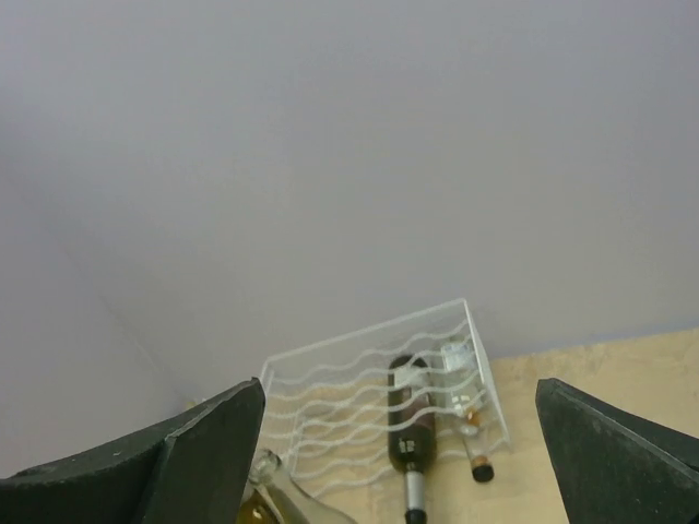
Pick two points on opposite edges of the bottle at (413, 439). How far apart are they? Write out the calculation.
Physical span ≈ 7.0 cm
Edges: (388, 439), (435, 439)
Span in pixels = 435 - 388 = 47 px
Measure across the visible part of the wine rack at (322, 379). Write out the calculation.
Physical span ≈ 23.3 cm
Edges: (353, 333), (393, 474)
Span in pixels = √((393 - 353)² + (474 - 333)²) = 147 px
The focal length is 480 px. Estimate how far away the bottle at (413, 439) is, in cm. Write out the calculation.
Distance from the camera = focal length · physical span / span in pixels = 480 · 7.0 / 47 = 71.5 cm
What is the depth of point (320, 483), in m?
0.761
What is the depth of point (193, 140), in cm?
74.2
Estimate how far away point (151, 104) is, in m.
0.720
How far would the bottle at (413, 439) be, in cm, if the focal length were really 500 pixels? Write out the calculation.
Distance from the camera = focal length · physical span / span in pixels = 500 · 7.0 / 47 = 74.5 cm
